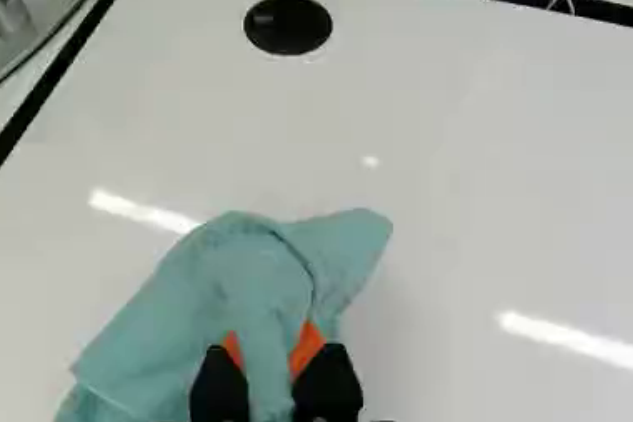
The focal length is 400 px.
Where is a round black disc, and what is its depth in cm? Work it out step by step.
Location: (289, 25)
Edge pixels: (244, 25), (332, 25)
Size in pixels = 332 − 244 = 88 px
Actual size ≈ 8.9 cm
Depth = focal length × actual size ÷ size in pixels = 400 × 8.9 ÷ 88 = 40.5 cm
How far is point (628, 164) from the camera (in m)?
0.33
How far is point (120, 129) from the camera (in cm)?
35.2
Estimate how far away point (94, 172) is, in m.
0.33
